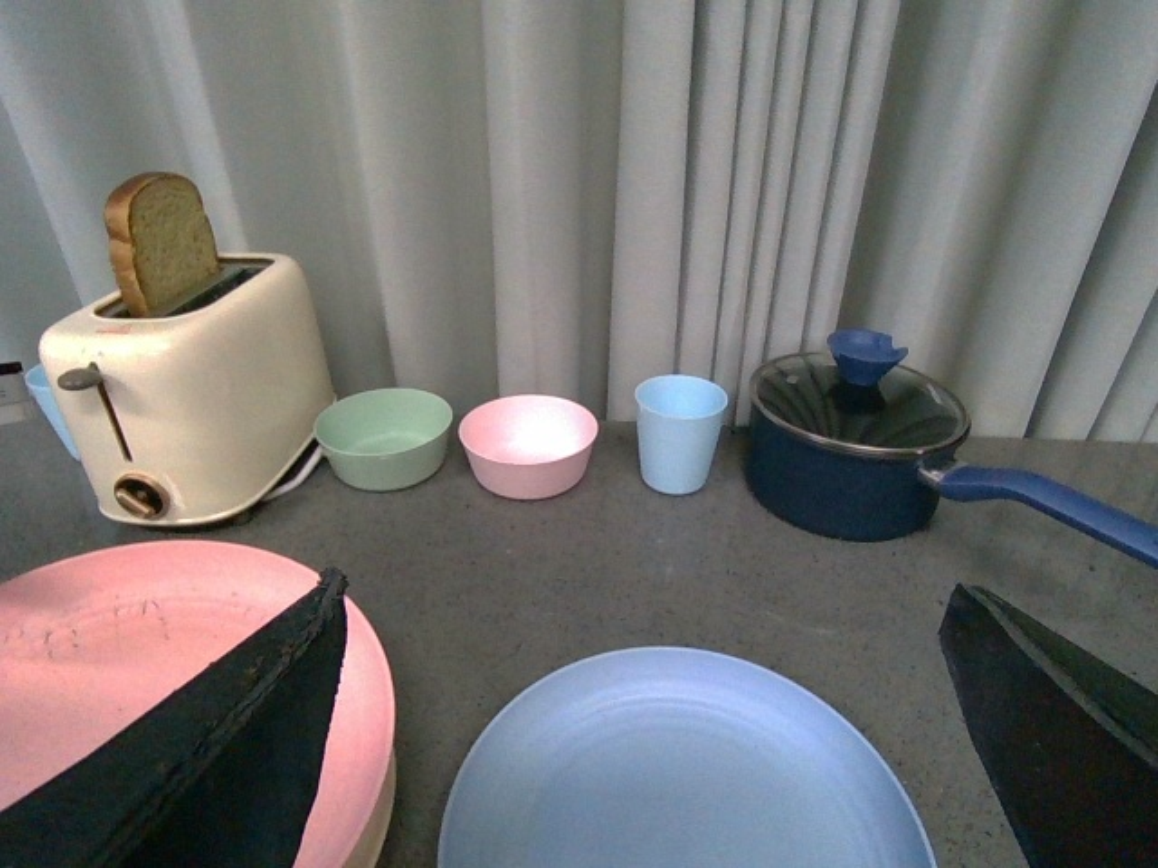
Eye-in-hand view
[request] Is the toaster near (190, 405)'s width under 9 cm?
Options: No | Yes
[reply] No
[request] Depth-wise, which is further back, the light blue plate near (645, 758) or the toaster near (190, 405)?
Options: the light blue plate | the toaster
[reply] the toaster
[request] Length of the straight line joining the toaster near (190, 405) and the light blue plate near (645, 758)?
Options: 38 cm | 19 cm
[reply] 38 cm
